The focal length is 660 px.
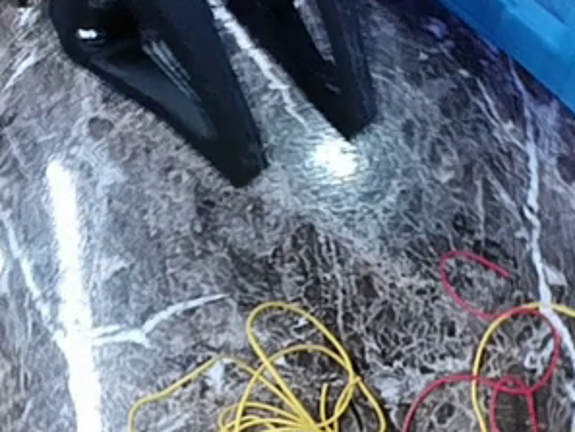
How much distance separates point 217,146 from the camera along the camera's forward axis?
17.1 centimetres

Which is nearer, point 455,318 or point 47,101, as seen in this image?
point 455,318

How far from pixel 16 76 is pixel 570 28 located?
1.050 ft

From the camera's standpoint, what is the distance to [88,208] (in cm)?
34.5

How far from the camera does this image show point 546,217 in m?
0.314

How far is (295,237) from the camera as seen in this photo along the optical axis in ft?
1.071

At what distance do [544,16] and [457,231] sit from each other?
11.3 centimetres

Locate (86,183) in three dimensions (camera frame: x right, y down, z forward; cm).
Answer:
(-11.0, -1.8, 35.1)

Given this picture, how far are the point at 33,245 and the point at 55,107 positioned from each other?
0.285 feet

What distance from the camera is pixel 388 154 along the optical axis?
0.337 m

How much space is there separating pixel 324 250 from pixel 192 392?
0.092 m

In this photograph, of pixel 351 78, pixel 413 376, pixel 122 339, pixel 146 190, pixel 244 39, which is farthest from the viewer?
pixel 244 39

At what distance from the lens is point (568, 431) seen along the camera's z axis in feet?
0.901

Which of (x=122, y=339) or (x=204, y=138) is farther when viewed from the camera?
(x=122, y=339)

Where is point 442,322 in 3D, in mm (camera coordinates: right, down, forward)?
(72, 50, 302)

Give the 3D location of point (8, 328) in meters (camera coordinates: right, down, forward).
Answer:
(-0.146, 0.060, 0.324)

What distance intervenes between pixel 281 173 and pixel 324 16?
16.6 centimetres

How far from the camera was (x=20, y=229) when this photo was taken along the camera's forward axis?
0.345 m

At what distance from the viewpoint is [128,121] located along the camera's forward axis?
0.363 meters

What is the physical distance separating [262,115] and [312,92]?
157 millimetres

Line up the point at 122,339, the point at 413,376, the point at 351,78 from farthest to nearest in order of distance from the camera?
the point at 122,339, the point at 413,376, the point at 351,78

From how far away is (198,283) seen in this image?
322 mm
